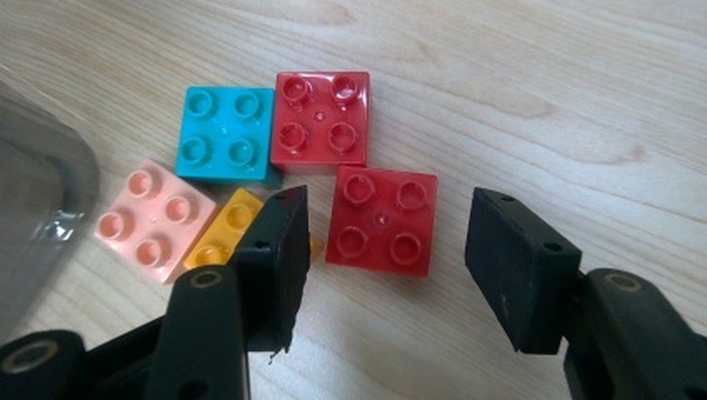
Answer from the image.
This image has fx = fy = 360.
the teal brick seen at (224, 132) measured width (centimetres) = 3
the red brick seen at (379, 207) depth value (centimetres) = 11
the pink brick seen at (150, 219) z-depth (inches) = 5
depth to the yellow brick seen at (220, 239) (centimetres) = 12
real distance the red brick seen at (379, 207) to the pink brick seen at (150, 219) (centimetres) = 7
